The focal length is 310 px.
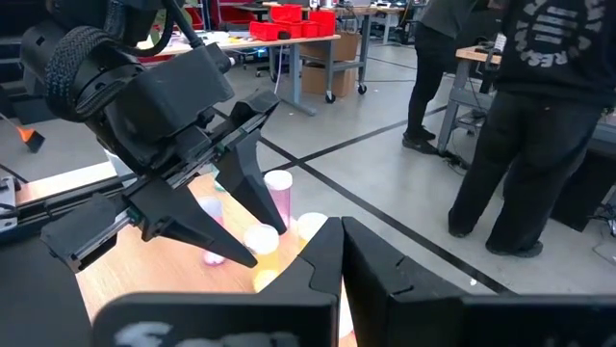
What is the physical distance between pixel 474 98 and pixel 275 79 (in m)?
2.521

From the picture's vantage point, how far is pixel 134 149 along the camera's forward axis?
0.628 ft

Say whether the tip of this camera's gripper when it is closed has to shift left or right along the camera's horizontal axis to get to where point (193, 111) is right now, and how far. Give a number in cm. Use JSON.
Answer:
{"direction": "left", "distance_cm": 7.3}

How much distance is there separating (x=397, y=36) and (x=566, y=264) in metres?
5.015

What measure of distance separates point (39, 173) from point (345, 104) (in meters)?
2.791

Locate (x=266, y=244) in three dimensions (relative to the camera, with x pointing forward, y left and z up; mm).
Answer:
(228, 32, -50)

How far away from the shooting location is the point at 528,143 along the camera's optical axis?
131.3 cm

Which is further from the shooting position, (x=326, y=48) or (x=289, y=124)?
(x=326, y=48)

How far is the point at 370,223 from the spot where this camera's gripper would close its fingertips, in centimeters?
178.5

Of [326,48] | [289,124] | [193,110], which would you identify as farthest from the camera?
[326,48]

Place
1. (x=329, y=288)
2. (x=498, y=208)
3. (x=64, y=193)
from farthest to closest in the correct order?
(x=498, y=208) → (x=64, y=193) → (x=329, y=288)

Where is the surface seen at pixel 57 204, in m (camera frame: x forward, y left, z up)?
(0.551, 0.452, -0.053)

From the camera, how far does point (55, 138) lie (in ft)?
8.423

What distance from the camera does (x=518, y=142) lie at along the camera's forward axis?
1.344m

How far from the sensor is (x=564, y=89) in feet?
3.737

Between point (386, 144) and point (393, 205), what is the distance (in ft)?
2.955

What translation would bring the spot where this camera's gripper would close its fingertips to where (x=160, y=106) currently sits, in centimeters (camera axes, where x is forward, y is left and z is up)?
(4.9, 8.7, 5.4)

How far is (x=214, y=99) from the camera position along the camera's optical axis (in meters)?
0.176

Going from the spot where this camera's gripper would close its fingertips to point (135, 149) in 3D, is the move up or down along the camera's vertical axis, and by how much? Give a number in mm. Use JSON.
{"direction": "up", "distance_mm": 34}

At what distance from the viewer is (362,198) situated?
205.5cm

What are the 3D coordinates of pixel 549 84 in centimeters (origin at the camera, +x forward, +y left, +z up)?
(115.7, -90.3, 34.2)

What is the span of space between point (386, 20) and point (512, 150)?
4959mm

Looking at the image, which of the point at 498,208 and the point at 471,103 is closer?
the point at 498,208

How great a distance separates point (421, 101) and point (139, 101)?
2329mm

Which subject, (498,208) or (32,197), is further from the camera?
(498,208)

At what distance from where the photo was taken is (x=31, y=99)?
2.776 m

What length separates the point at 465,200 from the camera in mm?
1616
